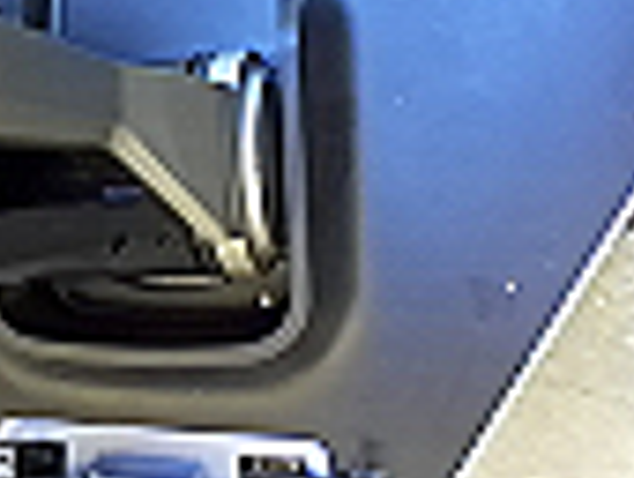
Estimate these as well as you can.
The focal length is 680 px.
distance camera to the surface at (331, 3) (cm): 38
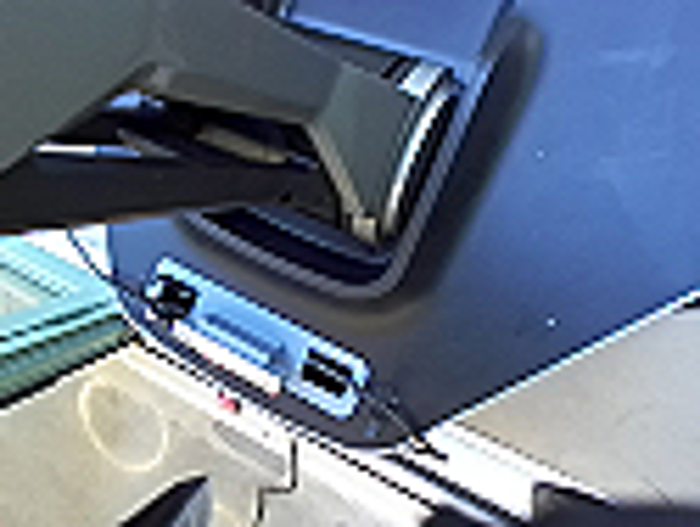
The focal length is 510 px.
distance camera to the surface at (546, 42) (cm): 34
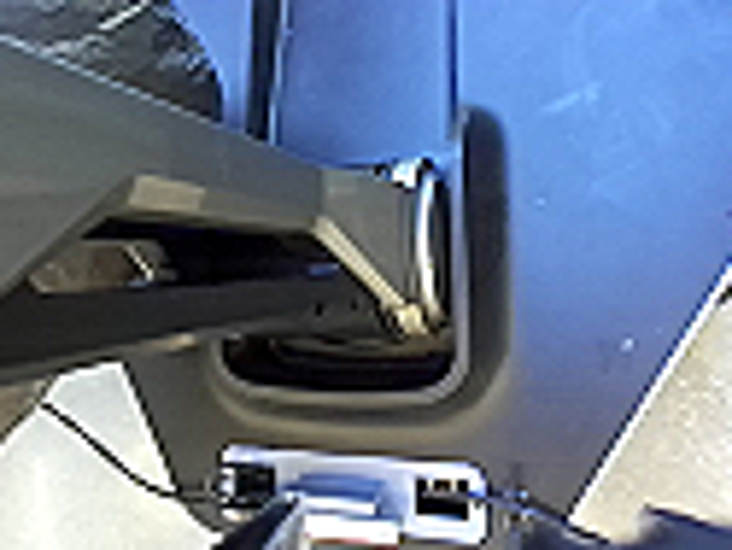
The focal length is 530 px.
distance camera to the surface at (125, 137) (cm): 14
